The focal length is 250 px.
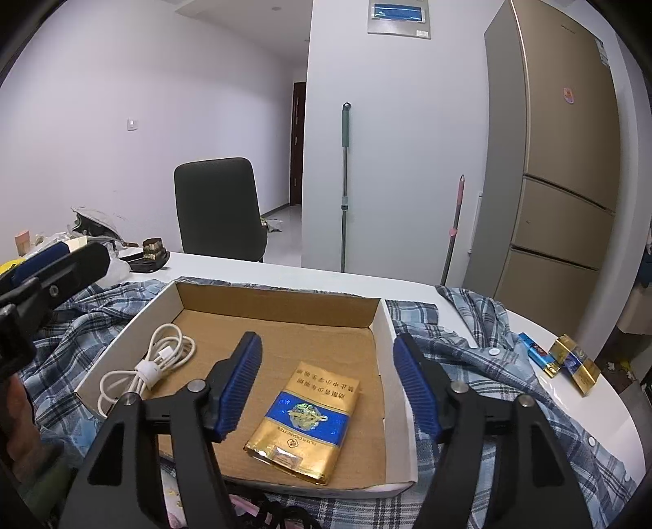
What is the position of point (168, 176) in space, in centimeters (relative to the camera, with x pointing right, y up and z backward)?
(-130.7, 79.6, -167.7)

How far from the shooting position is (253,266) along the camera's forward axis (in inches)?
16.04

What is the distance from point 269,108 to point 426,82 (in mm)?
2744

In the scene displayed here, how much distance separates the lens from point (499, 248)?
2.603 ft

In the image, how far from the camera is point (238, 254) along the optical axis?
1.132 metres

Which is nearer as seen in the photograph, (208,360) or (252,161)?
(208,360)

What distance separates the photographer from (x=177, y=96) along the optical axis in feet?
4.745

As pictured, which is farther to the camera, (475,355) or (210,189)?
(210,189)

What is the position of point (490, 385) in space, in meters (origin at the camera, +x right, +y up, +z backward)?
(0.135, -0.093, -0.155)

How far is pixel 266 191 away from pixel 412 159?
8.867 ft

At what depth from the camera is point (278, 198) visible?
380.0cm

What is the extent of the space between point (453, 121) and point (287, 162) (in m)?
3.316

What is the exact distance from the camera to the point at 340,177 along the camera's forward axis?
1.239 m

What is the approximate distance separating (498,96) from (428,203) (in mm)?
677

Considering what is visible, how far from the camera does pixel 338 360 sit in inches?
8.76

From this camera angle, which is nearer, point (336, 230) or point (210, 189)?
point (210, 189)

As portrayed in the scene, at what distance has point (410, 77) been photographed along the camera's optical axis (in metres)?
0.909

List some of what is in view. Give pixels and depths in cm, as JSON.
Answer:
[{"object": "cardboard box", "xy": [281, 301], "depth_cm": 25.5}, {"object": "gold-and-blue packet", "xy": [306, 419], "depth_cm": 14.7}]
